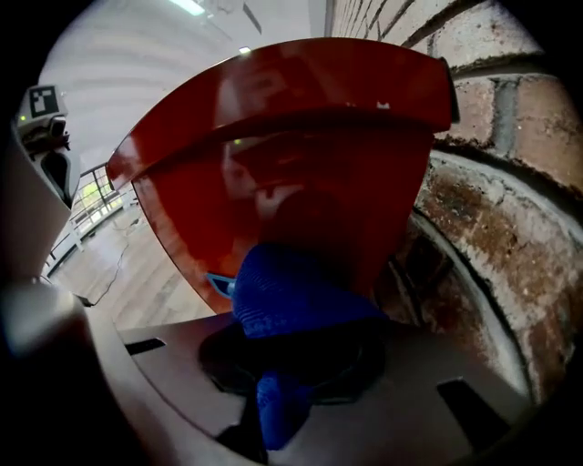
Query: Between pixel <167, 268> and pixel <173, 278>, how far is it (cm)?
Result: about 10.7 centimeters
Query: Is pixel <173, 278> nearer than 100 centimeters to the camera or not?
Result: yes
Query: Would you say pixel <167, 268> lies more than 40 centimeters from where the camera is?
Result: yes
